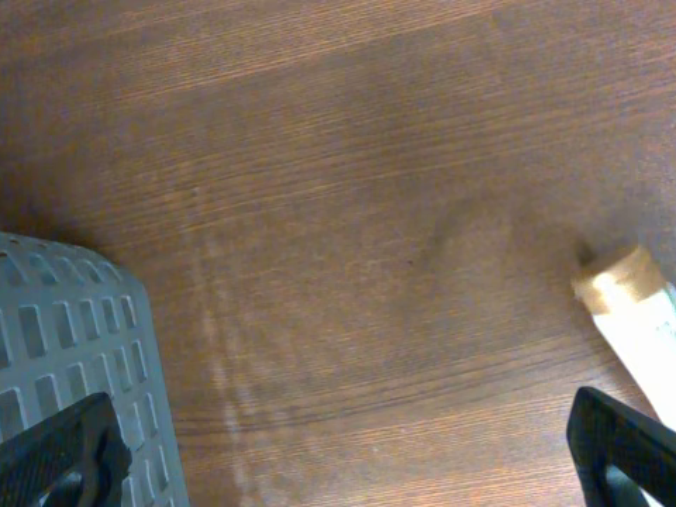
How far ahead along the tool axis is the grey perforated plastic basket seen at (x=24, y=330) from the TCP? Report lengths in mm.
~105 mm

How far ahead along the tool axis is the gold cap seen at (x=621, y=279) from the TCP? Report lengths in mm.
~183 mm

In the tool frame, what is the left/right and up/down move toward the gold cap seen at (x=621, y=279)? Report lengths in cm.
18 cm right, then 7 cm down

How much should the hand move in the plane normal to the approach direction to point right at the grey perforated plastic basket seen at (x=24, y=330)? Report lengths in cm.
15 cm left, then 5 cm down

